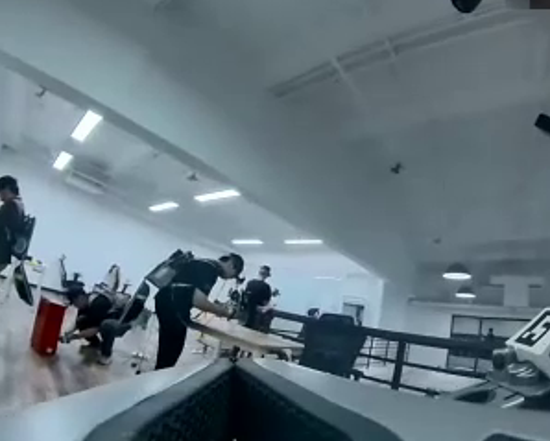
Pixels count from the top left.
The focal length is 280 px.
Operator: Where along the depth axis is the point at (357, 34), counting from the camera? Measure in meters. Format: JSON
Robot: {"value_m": 2.31}
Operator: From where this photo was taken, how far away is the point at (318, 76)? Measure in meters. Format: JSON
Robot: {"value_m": 2.88}
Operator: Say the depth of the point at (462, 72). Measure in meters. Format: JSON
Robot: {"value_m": 2.45}
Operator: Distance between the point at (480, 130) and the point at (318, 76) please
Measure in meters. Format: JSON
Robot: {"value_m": 2.15}
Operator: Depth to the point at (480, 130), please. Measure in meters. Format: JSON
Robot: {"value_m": 3.10}
